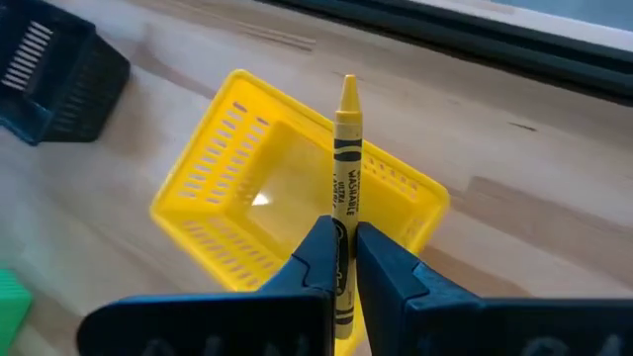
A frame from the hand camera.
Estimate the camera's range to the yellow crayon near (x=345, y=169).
9.4 centimetres.

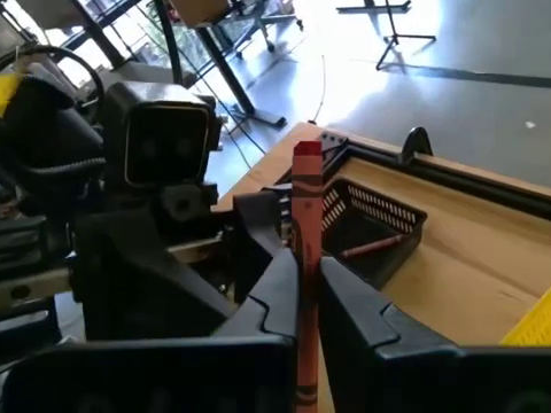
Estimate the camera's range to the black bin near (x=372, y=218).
53.4 centimetres.

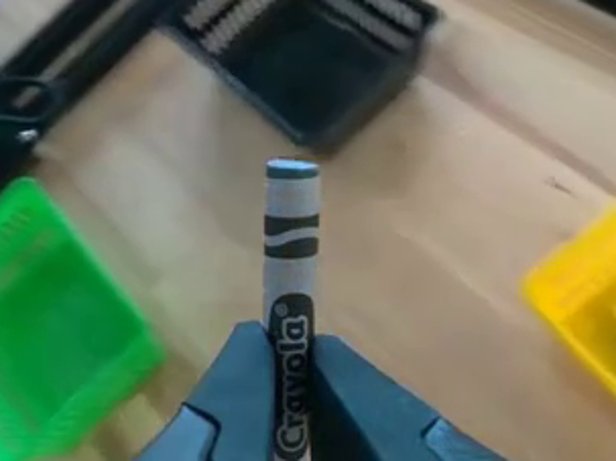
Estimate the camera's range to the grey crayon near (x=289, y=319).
9.7 centimetres.

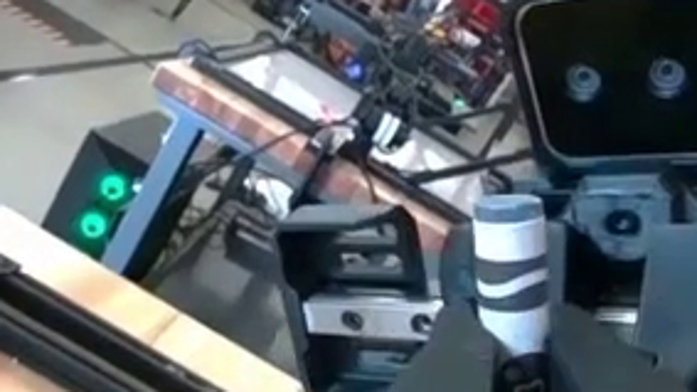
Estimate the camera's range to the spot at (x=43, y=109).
349.1 centimetres.

